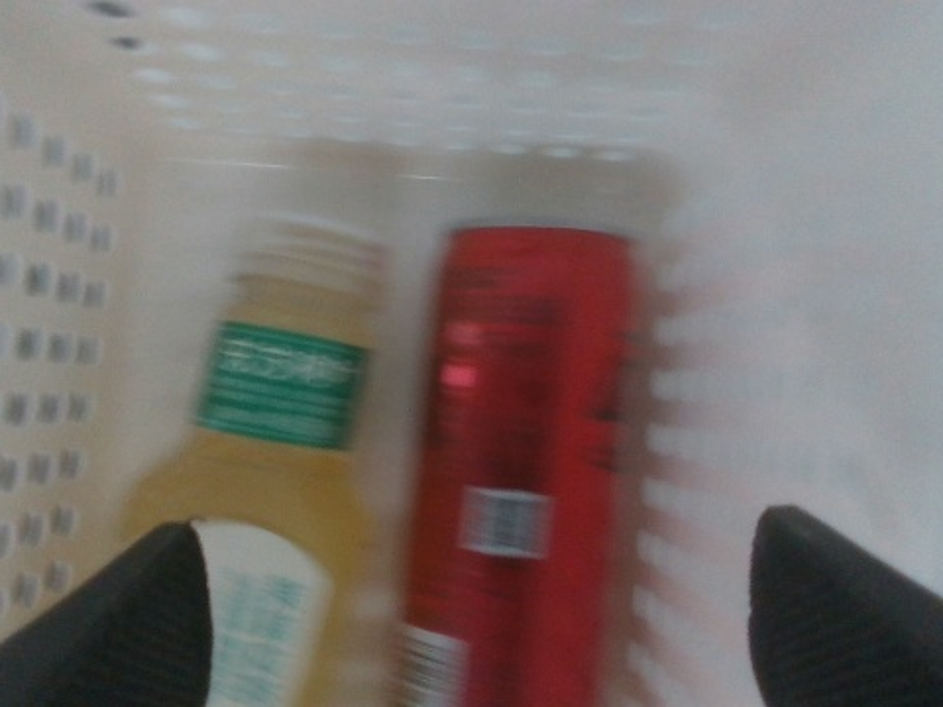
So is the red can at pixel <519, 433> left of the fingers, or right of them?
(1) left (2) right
(2) right
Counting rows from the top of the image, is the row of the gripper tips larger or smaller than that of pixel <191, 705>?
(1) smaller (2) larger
(1) smaller
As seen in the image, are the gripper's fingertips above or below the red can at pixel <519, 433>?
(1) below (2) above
(1) below
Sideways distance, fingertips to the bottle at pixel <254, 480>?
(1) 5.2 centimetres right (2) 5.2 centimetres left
(2) 5.2 centimetres left
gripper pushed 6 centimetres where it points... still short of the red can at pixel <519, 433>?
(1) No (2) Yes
(2) Yes
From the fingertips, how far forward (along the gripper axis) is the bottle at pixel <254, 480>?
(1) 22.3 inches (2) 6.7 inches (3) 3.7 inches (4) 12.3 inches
(3) 3.7 inches
